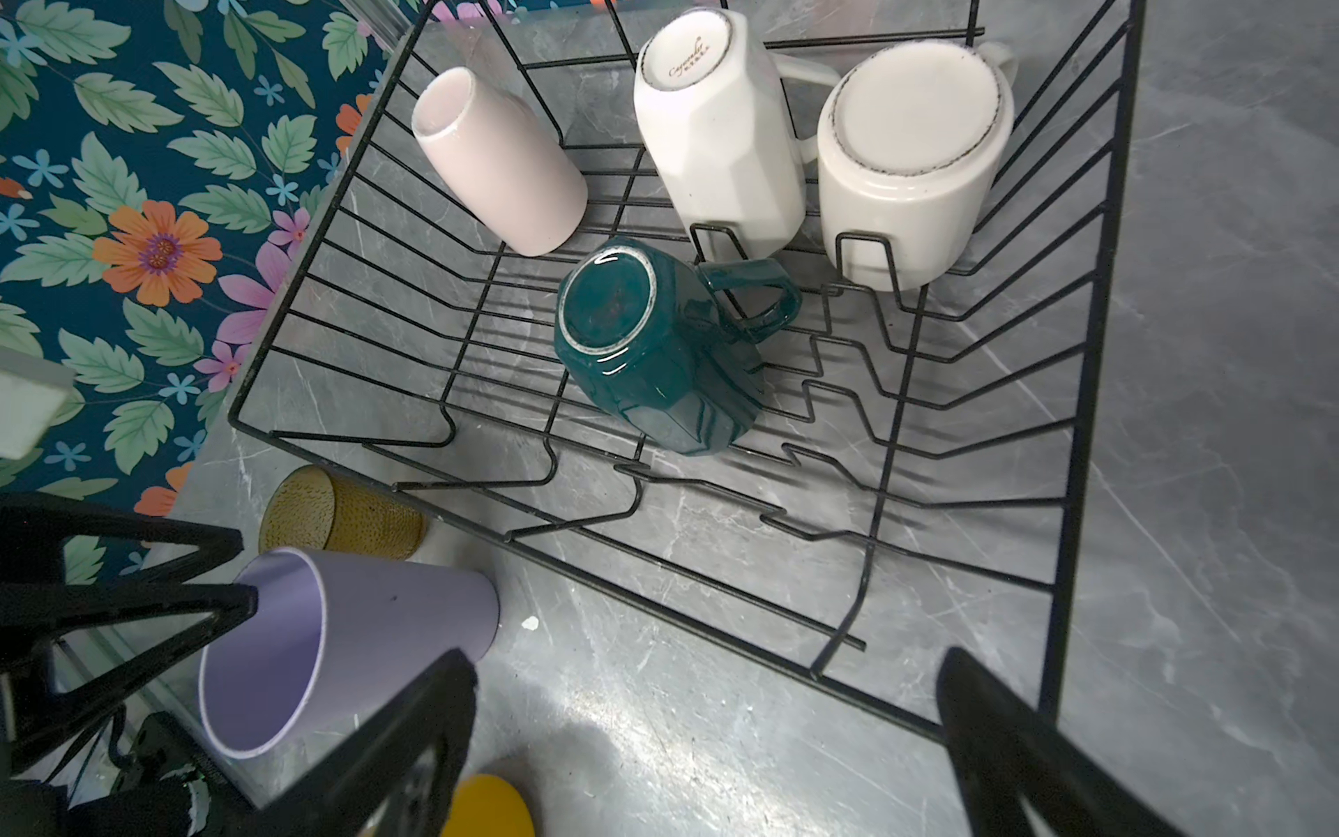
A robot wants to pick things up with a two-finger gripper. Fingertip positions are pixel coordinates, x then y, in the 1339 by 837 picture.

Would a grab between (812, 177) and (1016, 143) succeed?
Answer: Yes

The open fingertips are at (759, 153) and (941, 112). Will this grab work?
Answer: No

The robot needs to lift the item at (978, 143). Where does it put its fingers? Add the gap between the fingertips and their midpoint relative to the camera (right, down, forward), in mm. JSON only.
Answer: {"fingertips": [[812, 179], [1015, 165]], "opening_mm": 90, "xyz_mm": [104, -107, 228]}

